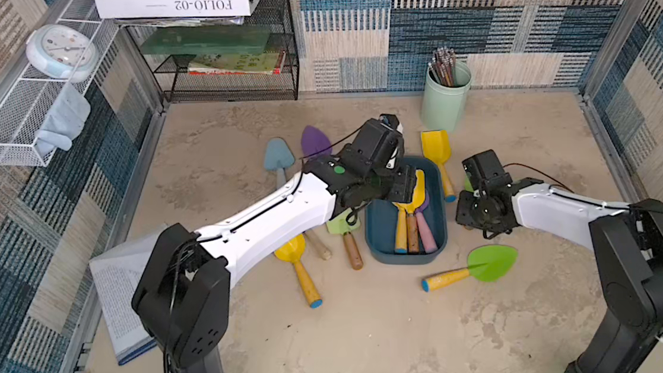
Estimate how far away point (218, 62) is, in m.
1.022
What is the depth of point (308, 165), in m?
0.619
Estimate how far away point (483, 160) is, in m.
0.795
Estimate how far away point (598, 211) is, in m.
0.557
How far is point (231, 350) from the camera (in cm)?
82.9
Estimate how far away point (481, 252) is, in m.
0.940
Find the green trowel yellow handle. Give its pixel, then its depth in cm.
(487, 264), 92.4 cm
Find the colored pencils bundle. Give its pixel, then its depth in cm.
(443, 63), 105.4 cm
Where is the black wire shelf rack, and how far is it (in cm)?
(254, 58), 104.3 cm
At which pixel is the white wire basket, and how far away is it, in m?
(10, 140), 0.696 m
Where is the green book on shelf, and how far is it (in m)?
(162, 41), 1.011 m
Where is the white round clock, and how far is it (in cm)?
(60, 51), 76.3 cm
